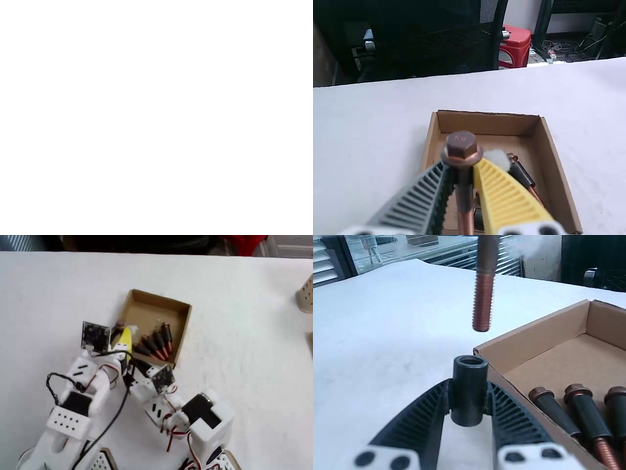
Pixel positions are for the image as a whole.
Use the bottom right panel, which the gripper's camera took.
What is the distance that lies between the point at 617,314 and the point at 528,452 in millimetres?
216

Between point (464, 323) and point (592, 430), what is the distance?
196 mm

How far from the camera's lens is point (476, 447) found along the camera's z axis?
0.508 feet

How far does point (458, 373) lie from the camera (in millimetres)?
116

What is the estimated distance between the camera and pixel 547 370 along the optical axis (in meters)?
0.225

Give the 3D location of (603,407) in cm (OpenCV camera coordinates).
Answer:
(10.5, 4.5, 18.2)

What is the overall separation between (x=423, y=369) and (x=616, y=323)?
0.209m

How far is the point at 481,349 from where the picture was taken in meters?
0.195

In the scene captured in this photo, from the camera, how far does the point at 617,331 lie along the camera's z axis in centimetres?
23.9

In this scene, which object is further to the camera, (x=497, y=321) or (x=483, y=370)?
(x=497, y=321)

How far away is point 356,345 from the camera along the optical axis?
0.864 feet

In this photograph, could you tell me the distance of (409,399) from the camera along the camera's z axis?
19.3 centimetres

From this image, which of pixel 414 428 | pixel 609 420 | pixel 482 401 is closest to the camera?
pixel 414 428

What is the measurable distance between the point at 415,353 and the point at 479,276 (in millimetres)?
165

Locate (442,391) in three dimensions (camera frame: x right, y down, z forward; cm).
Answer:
(-1.7, 2.0, 11.3)

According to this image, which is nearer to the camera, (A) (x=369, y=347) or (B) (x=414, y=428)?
(B) (x=414, y=428)

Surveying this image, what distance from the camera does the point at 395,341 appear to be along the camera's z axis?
267mm
